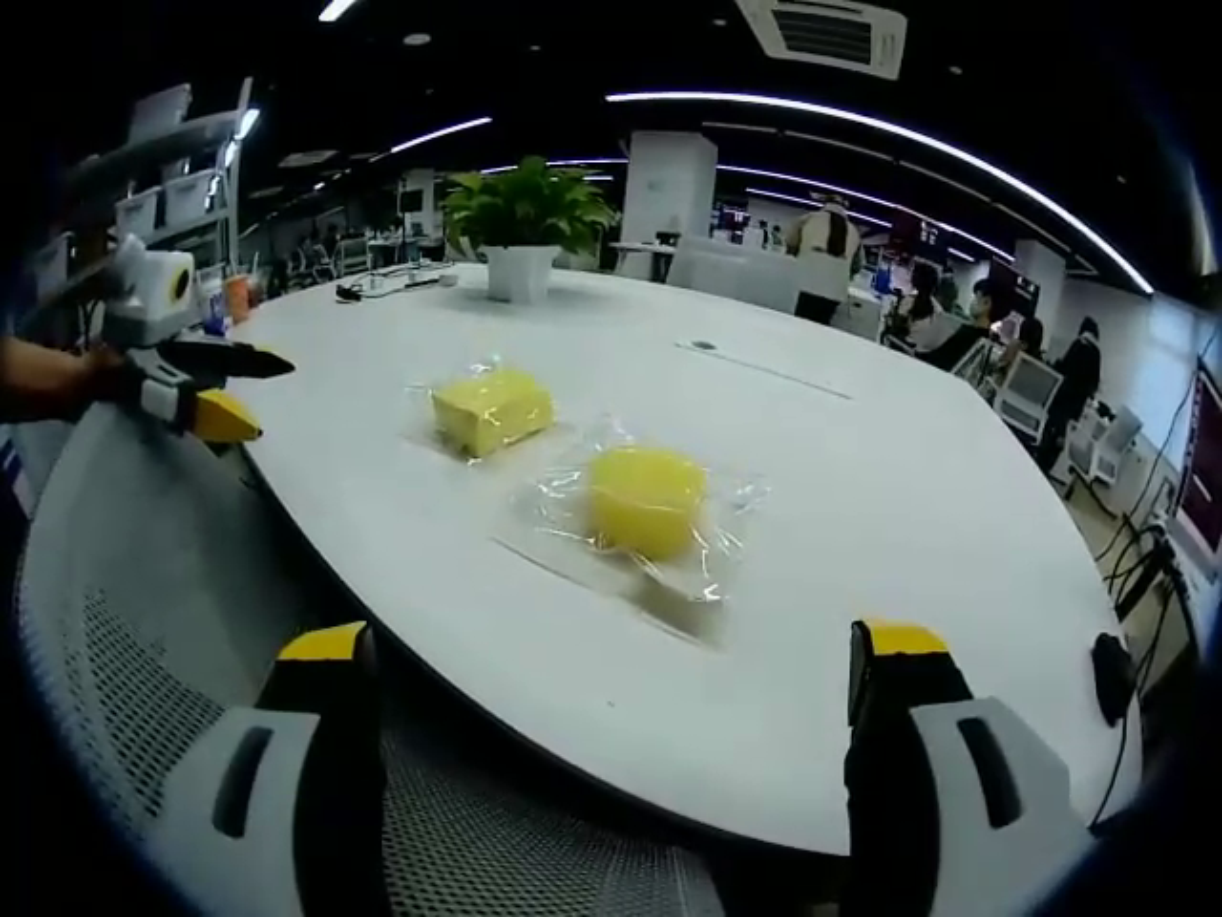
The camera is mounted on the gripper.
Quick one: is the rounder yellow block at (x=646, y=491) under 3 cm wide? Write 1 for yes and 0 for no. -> 0
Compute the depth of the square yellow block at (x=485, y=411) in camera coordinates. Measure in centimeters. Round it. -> Around 31 cm
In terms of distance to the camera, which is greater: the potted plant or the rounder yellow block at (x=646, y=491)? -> The potted plant
